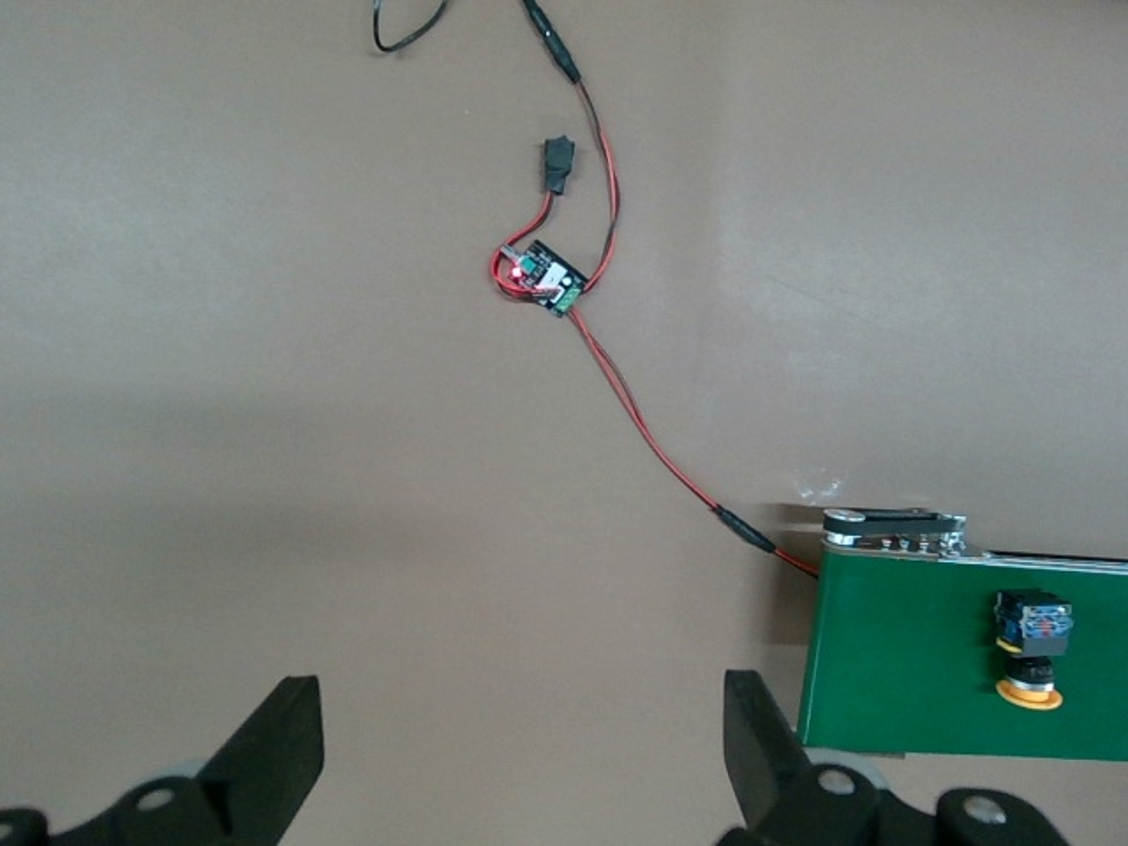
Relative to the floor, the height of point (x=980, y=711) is seven centimetres.
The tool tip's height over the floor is thirty-six centimetres.
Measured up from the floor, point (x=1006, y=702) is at seven centimetres.
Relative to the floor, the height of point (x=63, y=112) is zero centimetres.
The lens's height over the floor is fifty-one centimetres.
